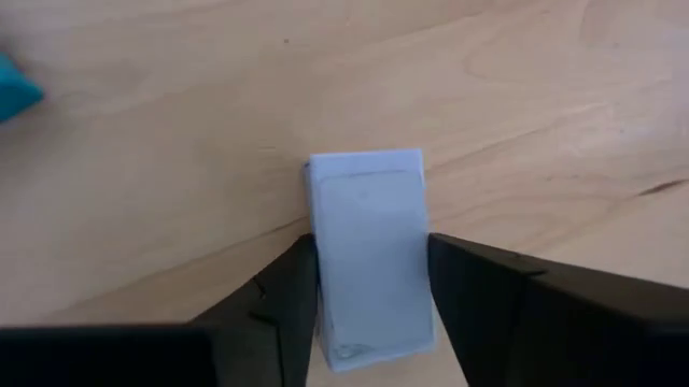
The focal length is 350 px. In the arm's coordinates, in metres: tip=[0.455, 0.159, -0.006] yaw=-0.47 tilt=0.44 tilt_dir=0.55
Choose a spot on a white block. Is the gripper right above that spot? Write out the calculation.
White block: pixel (371, 252)
Where the gripper would land: (377, 253)
Error right in the picture: about -0.004 m
Error up in the picture: about 0.002 m
Picture right, in the arm's axes = (cos(yaw), sin(yaw)) = (cos(-0.47), sin(-0.47)) = (0.892, -0.453)
Picture up, in the arm's axes = (-sin(yaw), cos(yaw)) = (0.453, 0.892)
Move = error right * picture right + error up * picture up = -0.004 * (0.892, -0.453) + 0.002 * (0.453, 0.892) = (-0.003, 0.004) m
New position = tip + move = (0.455, 0.159) + (-0.003, 0.004) = (0.452, 0.163) m
Distance to move = sqrt((-0.003)^2 + 0.004^2) = 0.005 m
Lined up (within 0.02 m)? 0.005 < 0.02, so yes
